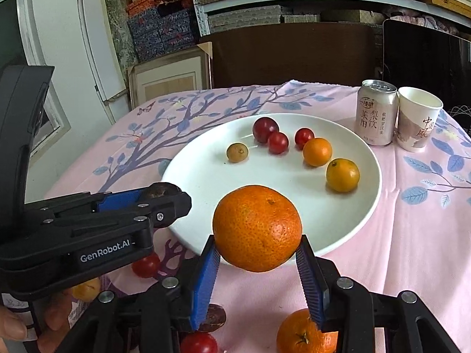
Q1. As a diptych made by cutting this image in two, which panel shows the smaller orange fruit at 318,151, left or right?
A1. Right

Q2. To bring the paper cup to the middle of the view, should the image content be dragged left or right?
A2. Left

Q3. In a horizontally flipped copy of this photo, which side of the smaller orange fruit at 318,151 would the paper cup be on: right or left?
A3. Left

